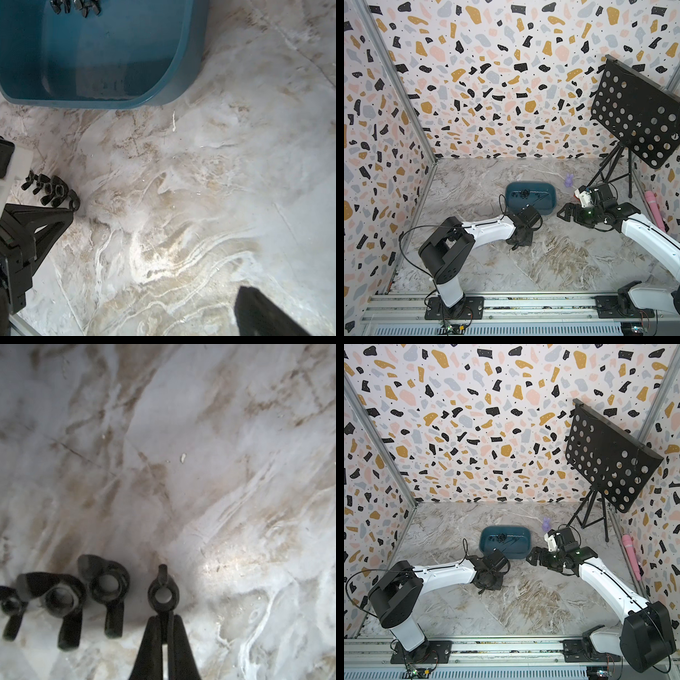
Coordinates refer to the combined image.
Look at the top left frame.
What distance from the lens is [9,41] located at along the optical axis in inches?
10.11

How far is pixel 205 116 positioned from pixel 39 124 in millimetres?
235

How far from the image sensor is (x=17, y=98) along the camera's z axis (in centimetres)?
24.6

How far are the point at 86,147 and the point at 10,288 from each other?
156mm

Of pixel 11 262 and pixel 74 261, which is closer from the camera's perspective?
pixel 11 262

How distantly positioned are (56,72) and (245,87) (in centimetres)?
22.8

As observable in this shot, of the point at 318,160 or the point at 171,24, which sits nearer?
the point at 318,160

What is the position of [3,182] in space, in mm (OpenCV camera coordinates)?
(-136, 11, 179)

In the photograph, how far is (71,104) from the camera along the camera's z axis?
201mm

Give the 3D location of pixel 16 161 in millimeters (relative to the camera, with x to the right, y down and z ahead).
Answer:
(-127, -5, 184)

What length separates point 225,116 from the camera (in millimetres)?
214

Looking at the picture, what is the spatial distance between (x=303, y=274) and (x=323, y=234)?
0.03m

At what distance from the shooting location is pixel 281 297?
0.21 metres

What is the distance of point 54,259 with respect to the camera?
1.043 ft

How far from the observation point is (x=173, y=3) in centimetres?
22.4

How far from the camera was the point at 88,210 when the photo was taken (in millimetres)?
286

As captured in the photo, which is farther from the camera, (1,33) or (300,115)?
(1,33)

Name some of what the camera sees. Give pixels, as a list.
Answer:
- storage box (189, 59)
